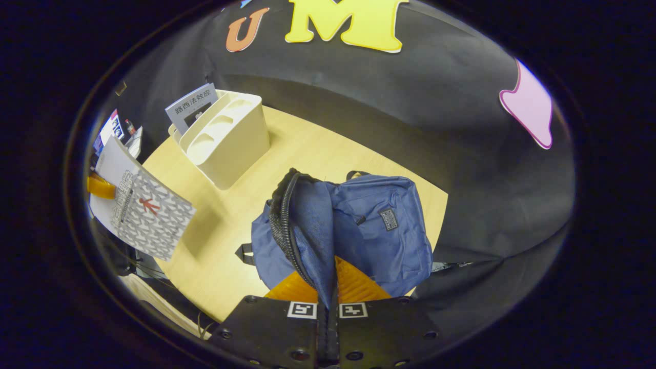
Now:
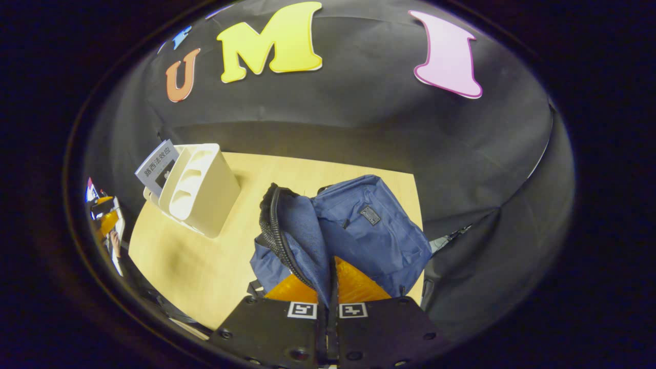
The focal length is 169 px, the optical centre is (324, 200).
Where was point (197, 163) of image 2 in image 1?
[232, 111]
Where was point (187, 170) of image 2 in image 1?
[220, 116]
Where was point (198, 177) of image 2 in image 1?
[229, 124]
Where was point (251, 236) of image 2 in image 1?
[261, 199]
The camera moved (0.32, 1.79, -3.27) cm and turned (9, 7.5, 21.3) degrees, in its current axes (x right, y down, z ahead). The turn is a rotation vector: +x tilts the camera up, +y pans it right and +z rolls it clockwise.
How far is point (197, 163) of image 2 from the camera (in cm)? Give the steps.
In image 1: (232, 111)
Lens distortion: too large to triangulate
Estimated depth ≈ 33.4 cm
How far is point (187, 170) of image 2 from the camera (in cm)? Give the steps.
In image 1: (220, 116)
Lens distortion: too large to triangulate
Estimated depth ≈ 31.7 cm
